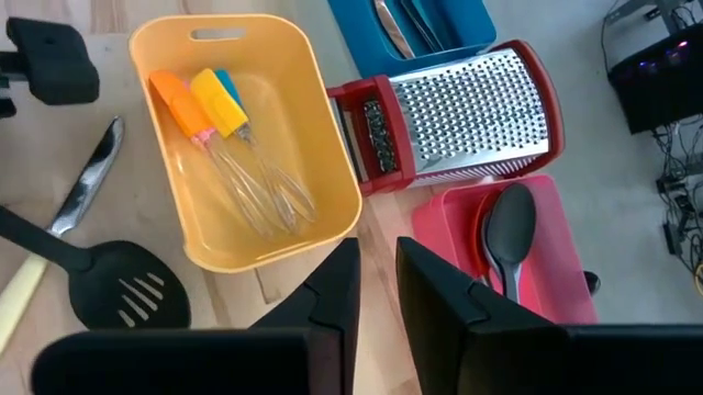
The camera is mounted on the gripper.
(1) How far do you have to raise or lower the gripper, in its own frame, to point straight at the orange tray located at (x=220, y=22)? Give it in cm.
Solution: 8.6 cm up
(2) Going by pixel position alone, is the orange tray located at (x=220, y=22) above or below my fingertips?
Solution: above
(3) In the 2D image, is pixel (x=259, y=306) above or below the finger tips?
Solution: below
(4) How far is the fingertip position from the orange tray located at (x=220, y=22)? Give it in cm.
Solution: 27.4 cm
